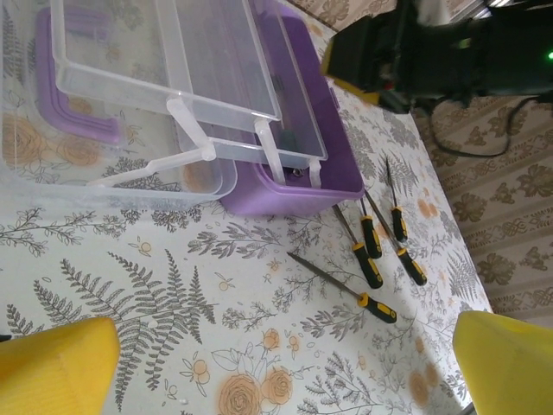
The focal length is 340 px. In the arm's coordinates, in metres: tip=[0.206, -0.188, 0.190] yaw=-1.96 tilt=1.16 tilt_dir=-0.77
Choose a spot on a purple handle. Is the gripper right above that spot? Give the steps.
Purple handle: pixel (83, 21)
Spot straight below the gripper: (102, 381)
Offset right in the image ~ -0.096 m
Offset up in the image ~ 0.286 m
Image right, in the arm's axes = (cos(yaw), sin(yaw)) = (cos(-1.96), sin(-1.96)) = (-0.379, -0.925)
Image up, in the arm's axes = (-sin(yaw), cos(yaw)) = (0.925, -0.379)
Move = offset right * image right + offset up * image up = -0.096 * (-0.379, -0.925) + 0.286 * (0.925, -0.379) = (0.301, -0.020) m
New position = tip + move = (0.206, -0.188) + (0.301, -0.020) = (0.507, -0.208) m
Distance to move = sqrt(0.301**2 + (-0.020)**2) = 0.302 m
Lined up (within 0.02 m)? 0.302 >= 0.02, so no
